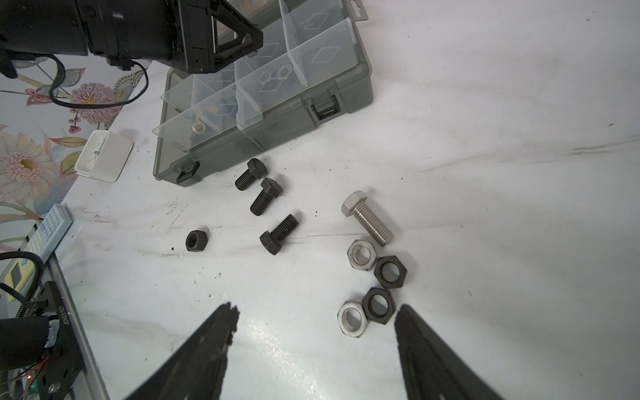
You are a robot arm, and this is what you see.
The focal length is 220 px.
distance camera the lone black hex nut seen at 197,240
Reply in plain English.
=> From the lens, the lone black hex nut seen at 197,240 is about 27.7 centimetres away.
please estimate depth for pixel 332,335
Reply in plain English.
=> Pixel 332,335 is at a depth of 19.7 centimetres.
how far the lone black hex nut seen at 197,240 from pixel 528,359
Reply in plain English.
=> The segment joining the lone black hex nut seen at 197,240 and pixel 528,359 has a length of 31.4 centimetres.
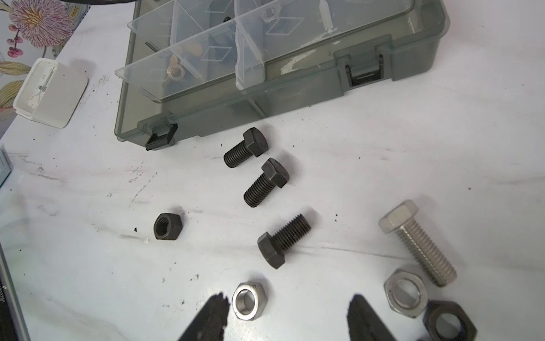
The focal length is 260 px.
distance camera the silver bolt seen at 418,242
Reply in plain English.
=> From the lens, the silver bolt seen at 418,242 is about 15.7 centimetres away.
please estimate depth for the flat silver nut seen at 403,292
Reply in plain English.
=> The flat silver nut seen at 403,292 is at a depth of 16.5 centimetres.
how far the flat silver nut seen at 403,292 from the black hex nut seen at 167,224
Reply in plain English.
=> The segment joining the flat silver nut seen at 403,292 and the black hex nut seen at 167,224 has a length of 21.5 centimetres.
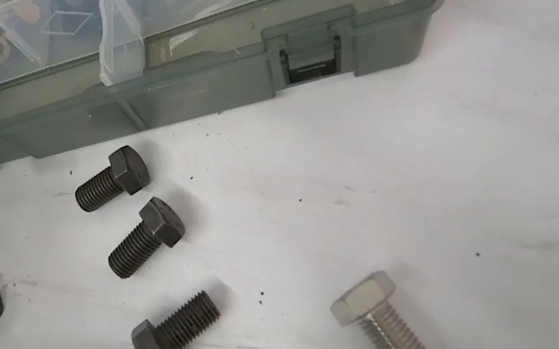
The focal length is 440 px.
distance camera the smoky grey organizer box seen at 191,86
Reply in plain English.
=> From the lens, the smoky grey organizer box seen at 191,86 is about 21.4 centimetres away.
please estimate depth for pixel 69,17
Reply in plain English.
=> Pixel 69,17 is at a depth of 23.6 centimetres.
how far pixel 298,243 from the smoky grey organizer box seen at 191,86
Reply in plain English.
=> The segment joining pixel 298,243 and the smoky grey organizer box seen at 191,86 has a length of 8.8 centimetres.
